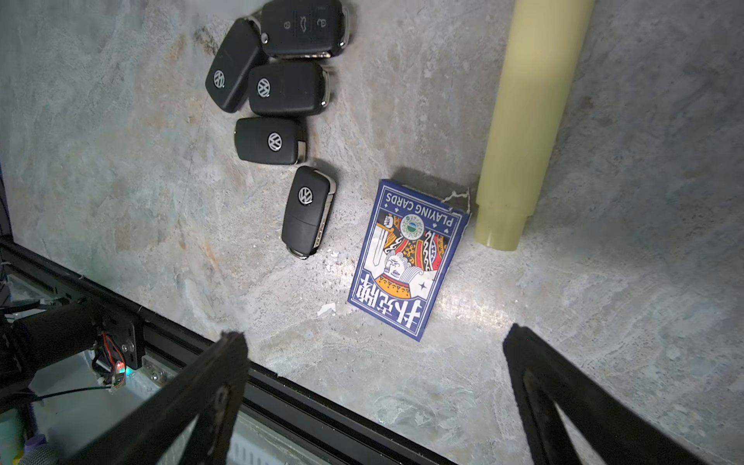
the black car key @ x=314, y=186 span:
0.066 m.
depth to the black car key @ x=314, y=186:
0.200 m.
